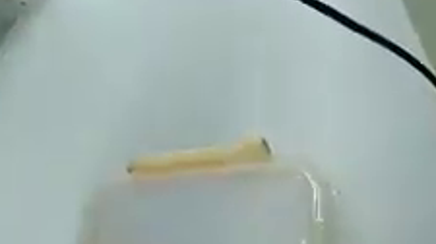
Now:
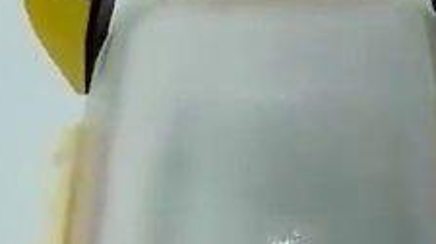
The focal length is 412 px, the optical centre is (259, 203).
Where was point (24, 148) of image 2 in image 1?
out of view
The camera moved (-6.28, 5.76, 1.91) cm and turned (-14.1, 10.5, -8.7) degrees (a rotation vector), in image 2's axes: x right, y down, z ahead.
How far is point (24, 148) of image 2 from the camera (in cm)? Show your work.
Same point in image 1: out of view, so can't triangulate
Estimated depth ≈ 19.6 cm
